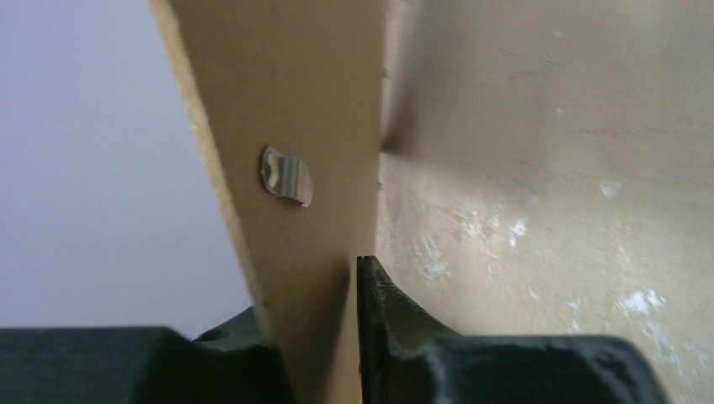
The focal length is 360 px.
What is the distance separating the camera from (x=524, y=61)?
1.170ft

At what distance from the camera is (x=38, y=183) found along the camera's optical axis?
17.03 inches

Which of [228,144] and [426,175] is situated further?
[426,175]

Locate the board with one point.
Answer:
[295,127]

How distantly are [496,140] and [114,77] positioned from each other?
0.50m

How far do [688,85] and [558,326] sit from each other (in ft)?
0.81

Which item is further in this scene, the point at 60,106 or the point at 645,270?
the point at 60,106

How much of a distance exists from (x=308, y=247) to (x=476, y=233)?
34.6 cm

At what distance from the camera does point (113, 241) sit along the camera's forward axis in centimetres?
50.1

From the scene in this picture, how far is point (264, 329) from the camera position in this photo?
7.6 centimetres

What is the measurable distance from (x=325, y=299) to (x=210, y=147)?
0.07 m

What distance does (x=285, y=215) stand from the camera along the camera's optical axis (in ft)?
0.29

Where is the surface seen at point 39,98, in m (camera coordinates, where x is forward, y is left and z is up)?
(0.426, 0.385, 0.128)

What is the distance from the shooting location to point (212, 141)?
60 mm

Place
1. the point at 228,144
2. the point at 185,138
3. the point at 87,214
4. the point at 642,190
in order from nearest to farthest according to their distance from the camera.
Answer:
the point at 228,144
the point at 642,190
the point at 87,214
the point at 185,138

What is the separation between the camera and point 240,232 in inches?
2.69

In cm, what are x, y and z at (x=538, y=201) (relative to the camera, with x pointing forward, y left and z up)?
(37.0, -18.1, 0.4)

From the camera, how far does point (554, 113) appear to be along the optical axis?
0.35 metres
